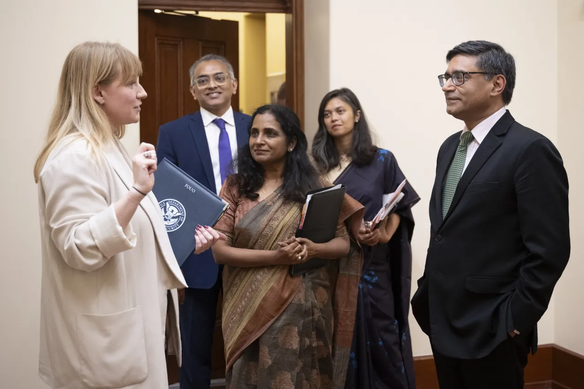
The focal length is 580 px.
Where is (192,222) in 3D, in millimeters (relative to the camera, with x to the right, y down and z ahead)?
(-345, 98, 2010)

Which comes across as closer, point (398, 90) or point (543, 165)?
point (543, 165)

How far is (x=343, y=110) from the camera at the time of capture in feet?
10.3

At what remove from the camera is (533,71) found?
3771 mm

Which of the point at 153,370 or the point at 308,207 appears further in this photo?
the point at 308,207

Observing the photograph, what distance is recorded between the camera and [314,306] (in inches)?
99.7

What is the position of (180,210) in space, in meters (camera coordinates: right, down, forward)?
(-0.39, 0.06, 2.02)

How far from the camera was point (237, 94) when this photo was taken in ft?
14.5

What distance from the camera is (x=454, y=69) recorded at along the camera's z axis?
2.08 meters

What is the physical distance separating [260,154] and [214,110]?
2.14 ft

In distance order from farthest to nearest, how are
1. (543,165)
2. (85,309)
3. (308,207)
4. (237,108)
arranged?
(237,108) > (308,207) > (543,165) > (85,309)

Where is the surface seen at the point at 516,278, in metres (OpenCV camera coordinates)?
(0.74, 0.28, 1.92)

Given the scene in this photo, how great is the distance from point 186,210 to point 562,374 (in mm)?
2847

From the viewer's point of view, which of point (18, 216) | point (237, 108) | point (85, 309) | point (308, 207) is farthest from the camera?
point (237, 108)

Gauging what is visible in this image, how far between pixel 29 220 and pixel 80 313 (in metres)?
1.84

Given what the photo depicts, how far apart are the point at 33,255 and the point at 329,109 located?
180 cm

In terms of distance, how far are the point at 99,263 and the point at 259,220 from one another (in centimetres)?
109

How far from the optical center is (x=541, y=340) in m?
3.77

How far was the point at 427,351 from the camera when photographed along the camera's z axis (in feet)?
12.2

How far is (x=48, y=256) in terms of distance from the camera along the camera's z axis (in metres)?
1.61

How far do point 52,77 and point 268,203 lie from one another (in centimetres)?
150

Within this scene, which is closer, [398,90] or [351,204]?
[351,204]

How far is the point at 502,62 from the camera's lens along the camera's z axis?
2.04 m
